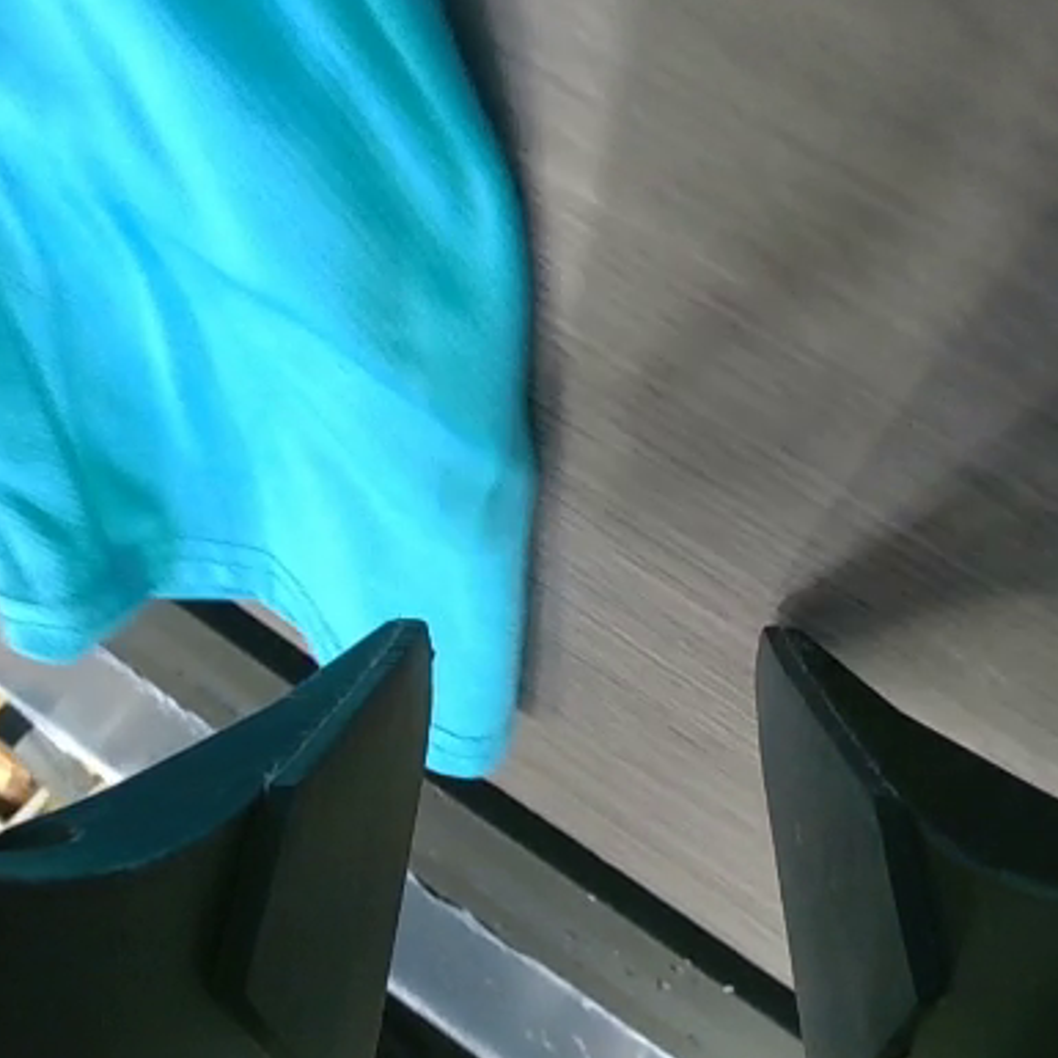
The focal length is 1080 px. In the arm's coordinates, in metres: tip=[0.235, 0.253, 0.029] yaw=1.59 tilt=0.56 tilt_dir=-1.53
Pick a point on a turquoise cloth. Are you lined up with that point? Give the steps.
Turquoise cloth: pixel (119, 193)
Going straight down, the gripper lands at: (645, 564)
Offset right in the image ≈ -0.080 m
Offset up in the image ≈ 0.040 m
Image right, in the arm's axes = (cos(yaw), sin(yaw)) = (cos(1.59), sin(1.59)) = (-0.019, 1.000)
Image up, in the arm's axes = (-sin(yaw), cos(yaw)) = (-1.000, -0.019)
Move = offset right · image right + offset up · image up = -0.080 · (-0.019, 1.000) + 0.040 · (-1.000, -0.019) = (-0.038, -0.081) m
Target = tip + move = (0.235, 0.253) + (-0.038, -0.081) = (0.197, 0.172) m
Length of the move = √((-0.038)² + (-0.081)²) = 0.089 m
Lined up (within 0.02 m)? 0.089 ≥ 0.02, so no
